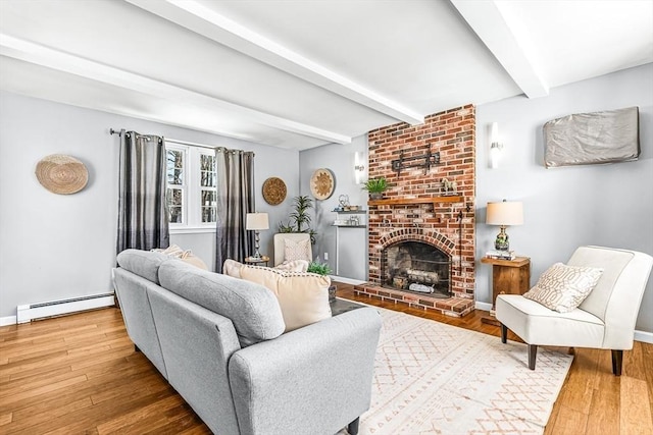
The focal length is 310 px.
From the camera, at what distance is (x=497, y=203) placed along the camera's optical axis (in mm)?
3434

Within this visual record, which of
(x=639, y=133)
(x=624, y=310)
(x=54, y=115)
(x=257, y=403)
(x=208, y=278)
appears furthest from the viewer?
(x=54, y=115)

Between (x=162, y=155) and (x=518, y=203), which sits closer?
(x=518, y=203)

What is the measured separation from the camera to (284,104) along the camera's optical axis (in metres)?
3.84

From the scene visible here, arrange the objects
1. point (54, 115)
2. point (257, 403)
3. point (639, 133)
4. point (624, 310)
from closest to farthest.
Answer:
1. point (257, 403)
2. point (624, 310)
3. point (639, 133)
4. point (54, 115)

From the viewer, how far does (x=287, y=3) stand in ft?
6.69

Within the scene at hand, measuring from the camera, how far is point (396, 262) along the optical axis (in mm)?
4750

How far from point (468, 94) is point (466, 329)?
103 inches

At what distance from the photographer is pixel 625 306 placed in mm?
2191

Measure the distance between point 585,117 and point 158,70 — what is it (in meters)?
4.24

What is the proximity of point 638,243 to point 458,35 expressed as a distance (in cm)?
260

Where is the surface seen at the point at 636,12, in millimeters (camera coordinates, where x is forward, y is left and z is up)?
(2152, -2156, 1428)

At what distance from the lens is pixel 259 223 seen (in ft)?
15.5

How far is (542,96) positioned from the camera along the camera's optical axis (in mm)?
3428

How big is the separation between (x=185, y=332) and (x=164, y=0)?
1.92 m

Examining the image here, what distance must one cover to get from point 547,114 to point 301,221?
13.3 feet

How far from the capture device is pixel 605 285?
2.33 metres

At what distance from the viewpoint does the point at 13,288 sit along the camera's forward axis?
11.3ft

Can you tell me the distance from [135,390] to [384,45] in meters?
3.17

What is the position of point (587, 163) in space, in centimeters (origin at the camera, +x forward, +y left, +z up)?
(312, -263, 55)

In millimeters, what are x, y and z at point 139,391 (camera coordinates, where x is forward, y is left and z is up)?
(2074, 1256, -1170)
